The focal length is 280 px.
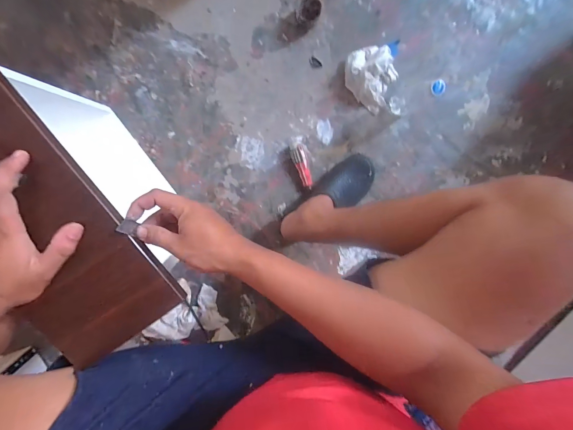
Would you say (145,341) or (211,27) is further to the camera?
(145,341)

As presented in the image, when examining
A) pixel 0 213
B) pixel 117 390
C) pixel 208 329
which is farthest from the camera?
pixel 208 329

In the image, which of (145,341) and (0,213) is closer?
(0,213)

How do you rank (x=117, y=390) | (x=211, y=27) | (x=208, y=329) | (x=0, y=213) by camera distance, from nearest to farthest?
1. (x=0, y=213)
2. (x=117, y=390)
3. (x=211, y=27)
4. (x=208, y=329)

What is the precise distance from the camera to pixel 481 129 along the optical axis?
73.5 cm

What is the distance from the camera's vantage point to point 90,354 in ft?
1.201

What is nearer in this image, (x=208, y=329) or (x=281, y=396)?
(x=281, y=396)

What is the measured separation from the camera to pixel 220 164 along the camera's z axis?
2.305 feet

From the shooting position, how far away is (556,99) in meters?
0.740

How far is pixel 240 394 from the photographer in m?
0.376

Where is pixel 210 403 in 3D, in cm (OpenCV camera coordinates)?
(-9.9, 24.6, 36.5)

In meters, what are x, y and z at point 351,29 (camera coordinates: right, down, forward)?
(0.156, -0.447, 0.672)

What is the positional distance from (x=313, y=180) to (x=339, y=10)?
1.320 feet

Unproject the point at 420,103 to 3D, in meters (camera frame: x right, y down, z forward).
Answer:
(0.337, -0.280, 0.702)

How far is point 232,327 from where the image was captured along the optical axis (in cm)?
78.4

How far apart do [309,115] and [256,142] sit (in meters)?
0.151

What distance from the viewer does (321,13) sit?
65.7cm

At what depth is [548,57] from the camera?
716 millimetres

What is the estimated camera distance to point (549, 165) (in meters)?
0.819

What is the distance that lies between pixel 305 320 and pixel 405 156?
1.892 feet

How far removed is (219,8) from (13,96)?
501mm

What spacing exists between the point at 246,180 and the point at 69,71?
0.467 meters

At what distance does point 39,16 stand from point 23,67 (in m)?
0.116
